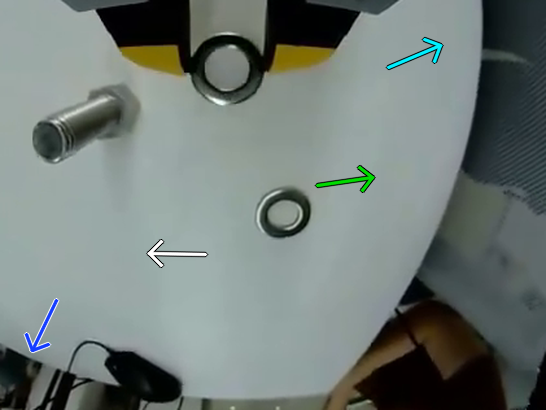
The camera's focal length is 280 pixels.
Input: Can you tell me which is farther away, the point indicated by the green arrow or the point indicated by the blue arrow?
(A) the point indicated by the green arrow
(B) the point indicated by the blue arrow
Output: (B) the point indicated by the blue arrow
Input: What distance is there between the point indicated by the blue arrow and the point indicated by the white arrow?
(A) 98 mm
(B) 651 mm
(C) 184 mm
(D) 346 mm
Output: (D) 346 mm
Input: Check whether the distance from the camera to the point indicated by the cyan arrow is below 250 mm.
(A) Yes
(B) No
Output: (A) Yes
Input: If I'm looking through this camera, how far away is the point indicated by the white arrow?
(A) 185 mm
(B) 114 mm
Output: (A) 185 mm
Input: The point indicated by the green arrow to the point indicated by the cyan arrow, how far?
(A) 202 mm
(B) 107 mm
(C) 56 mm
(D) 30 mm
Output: (B) 107 mm
